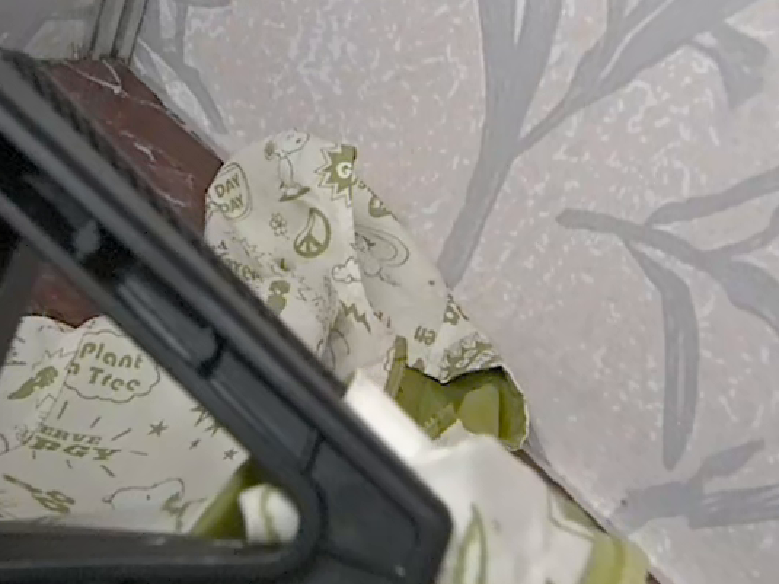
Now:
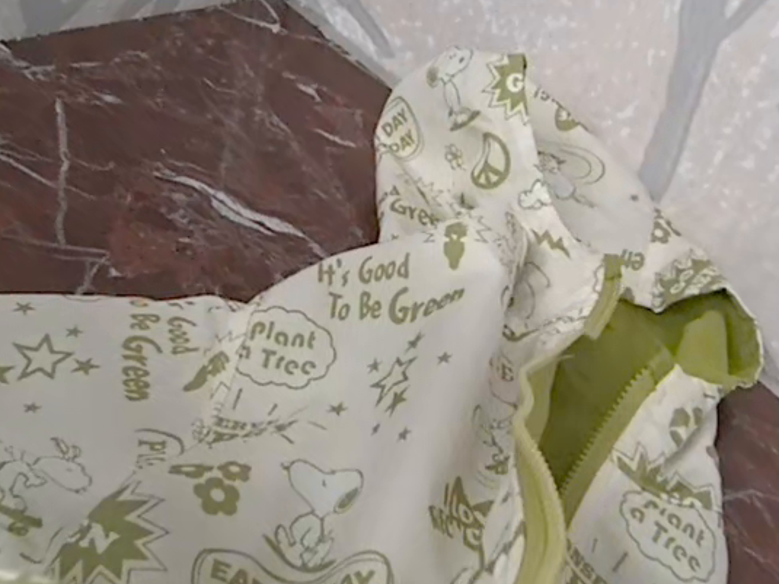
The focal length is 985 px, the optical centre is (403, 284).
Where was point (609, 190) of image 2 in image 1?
[410, 273]
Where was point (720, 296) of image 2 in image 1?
[496, 372]
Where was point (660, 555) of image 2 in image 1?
hidden
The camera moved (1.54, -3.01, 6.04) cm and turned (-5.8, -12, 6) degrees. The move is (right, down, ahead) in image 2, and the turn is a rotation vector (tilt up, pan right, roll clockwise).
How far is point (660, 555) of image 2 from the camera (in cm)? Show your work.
Same point in image 1: hidden, so can't triangulate
Depth ≈ 41.8 cm
